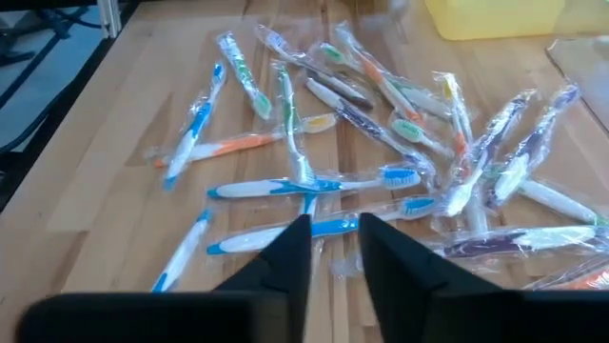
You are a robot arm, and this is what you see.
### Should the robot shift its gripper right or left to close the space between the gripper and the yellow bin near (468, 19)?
Right

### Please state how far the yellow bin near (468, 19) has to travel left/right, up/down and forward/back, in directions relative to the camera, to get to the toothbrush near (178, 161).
Left: 31.0 centimeters, down: 17.1 centimeters, back: 7.9 centimeters

